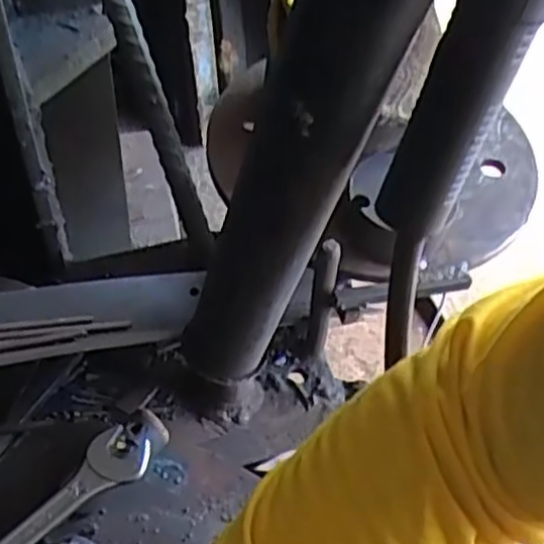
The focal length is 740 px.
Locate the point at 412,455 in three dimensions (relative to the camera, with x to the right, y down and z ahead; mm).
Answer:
(56, 74, 302)

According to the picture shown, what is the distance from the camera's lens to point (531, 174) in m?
0.559

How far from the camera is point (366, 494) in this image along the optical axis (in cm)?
30.3

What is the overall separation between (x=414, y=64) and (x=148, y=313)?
0.237 meters

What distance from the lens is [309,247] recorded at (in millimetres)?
371

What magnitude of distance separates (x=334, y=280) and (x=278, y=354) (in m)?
0.087

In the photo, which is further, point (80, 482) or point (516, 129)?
point (516, 129)

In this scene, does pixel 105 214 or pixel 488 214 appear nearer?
pixel 488 214

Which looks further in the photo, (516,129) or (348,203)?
(516,129)

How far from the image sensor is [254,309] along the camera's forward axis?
1.348 ft

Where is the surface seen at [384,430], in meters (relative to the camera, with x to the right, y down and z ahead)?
(0.046, 0.065, 0.305)

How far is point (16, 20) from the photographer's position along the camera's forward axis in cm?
54.6

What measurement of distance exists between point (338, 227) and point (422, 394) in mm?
212

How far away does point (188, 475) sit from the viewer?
464 mm

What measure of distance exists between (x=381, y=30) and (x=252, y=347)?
0.700 ft

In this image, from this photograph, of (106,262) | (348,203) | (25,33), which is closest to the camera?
(348,203)

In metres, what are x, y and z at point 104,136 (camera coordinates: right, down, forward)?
(-0.154, -0.124, 0.679)

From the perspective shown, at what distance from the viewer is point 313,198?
1.108 ft

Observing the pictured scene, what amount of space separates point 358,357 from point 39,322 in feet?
3.158

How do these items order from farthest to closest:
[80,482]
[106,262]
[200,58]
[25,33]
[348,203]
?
1. [200,58]
2. [106,262]
3. [25,33]
4. [348,203]
5. [80,482]

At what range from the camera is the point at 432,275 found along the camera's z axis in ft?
1.643

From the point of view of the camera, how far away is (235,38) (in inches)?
61.75

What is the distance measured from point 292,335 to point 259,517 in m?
0.237
